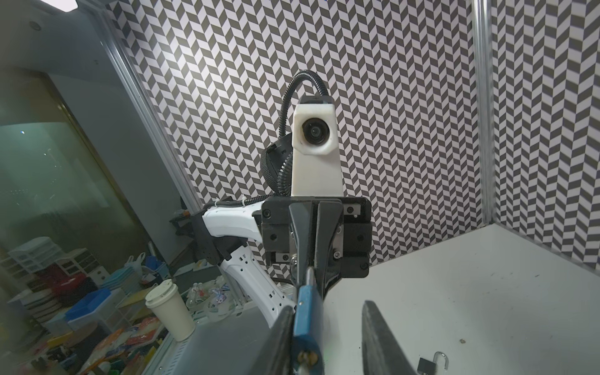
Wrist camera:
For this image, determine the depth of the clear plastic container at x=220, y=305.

around 29.9 in

